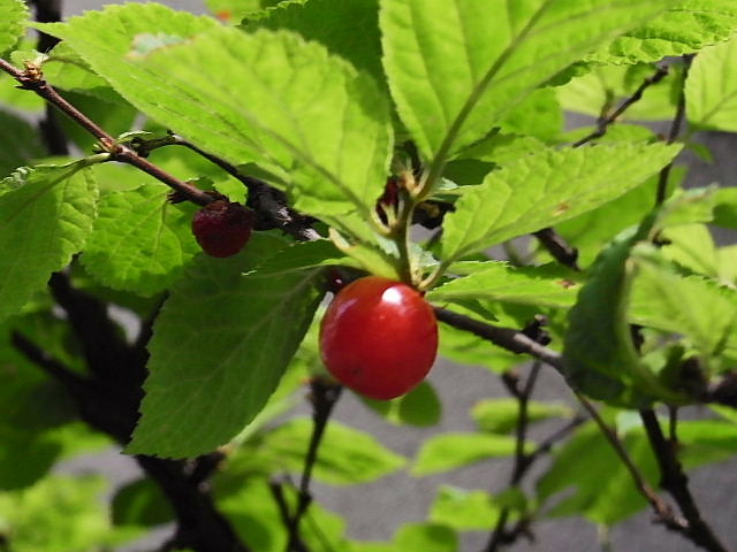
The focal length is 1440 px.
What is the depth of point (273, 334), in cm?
17.7
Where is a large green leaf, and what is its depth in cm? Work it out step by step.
Location: (249, 98)
Edges: (42, 25), (387, 163)
Size in pixels = √((387 - 42)² + (163 - 25)²) = 372 px
Actual size ≈ 3.5 cm
Distance = focal length · actual size / size in pixels = 1440 · 3.5 / 372 = 13.5 cm
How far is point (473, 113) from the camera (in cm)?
14.2
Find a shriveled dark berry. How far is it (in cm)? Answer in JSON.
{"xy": [222, 228], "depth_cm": 16.9}
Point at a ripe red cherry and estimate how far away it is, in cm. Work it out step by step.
Location: (379, 337)
Edges: (361, 278), (397, 396)
Size in pixels = √((397 - 361)² + (396 - 278)²) = 123 px
Actual size ≈ 1.3 cm
Distance = focal length · actual size / size in pixels = 1440 · 1.3 / 123 = 15.2 cm
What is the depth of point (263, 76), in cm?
12.6
